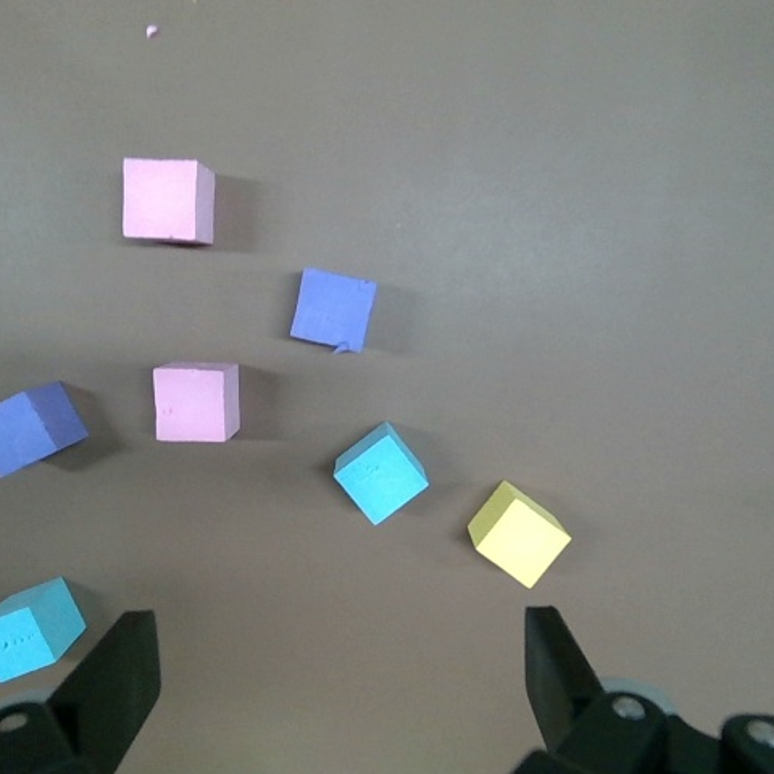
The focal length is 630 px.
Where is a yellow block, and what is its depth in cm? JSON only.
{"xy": [518, 532], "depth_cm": 54.7}
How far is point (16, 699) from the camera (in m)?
0.636
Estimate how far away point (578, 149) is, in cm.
55.5
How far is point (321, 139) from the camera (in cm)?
55.4
